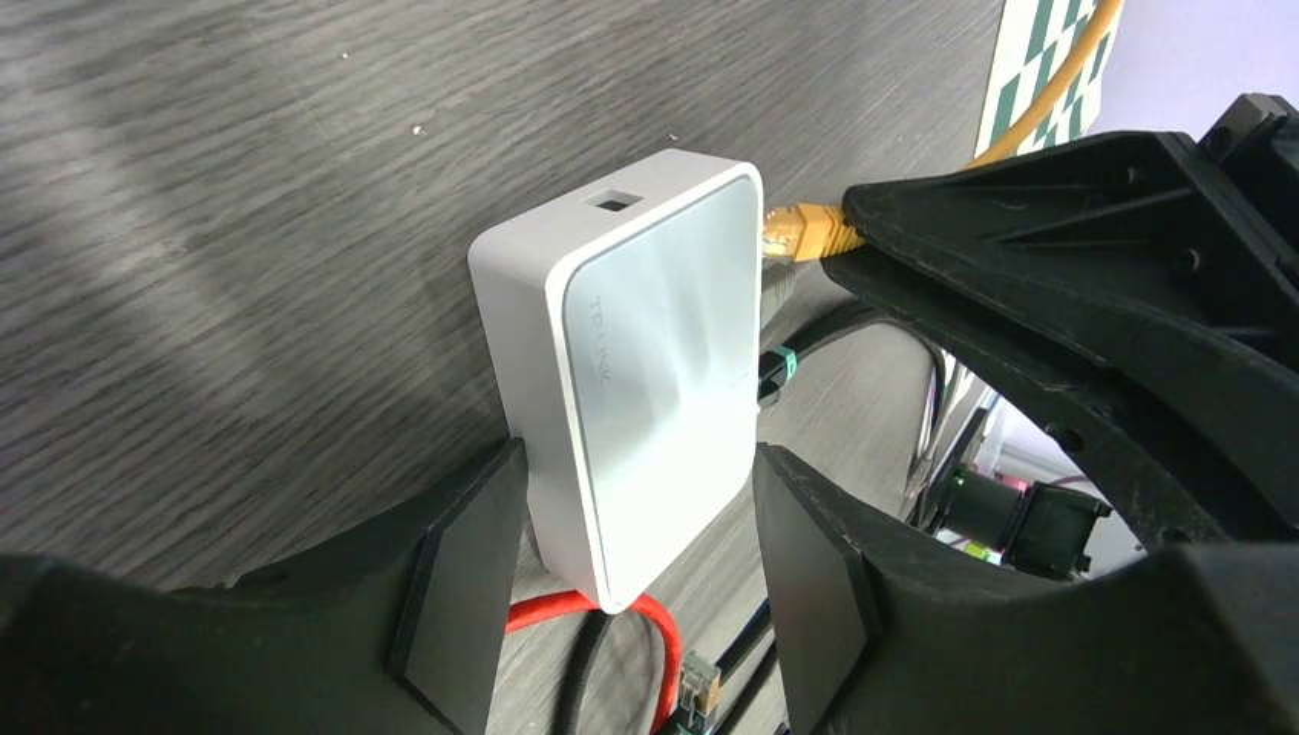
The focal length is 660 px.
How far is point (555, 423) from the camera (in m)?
0.131
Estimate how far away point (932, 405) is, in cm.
49.9
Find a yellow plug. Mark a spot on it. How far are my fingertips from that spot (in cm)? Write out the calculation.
Where the fingertips would meet: pixel (634, 451), depth ≈ 14.9 cm
Yellow plug: pixel (804, 230), depth ≈ 17.1 cm
Ahead = object depth - fingertip depth = 17.1 - 14.9 = 2.2 cm
Right of the fingertips ≈ 4.3 cm
Down from the fingertips ≈ -5.4 cm
Straight-line distance = sqrt(ahead^2 + right^2 + down^2) = sqrt(2.2^2 + 4.3^2 + (-5.4)^2) = 7.2 cm
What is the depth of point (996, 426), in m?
0.783
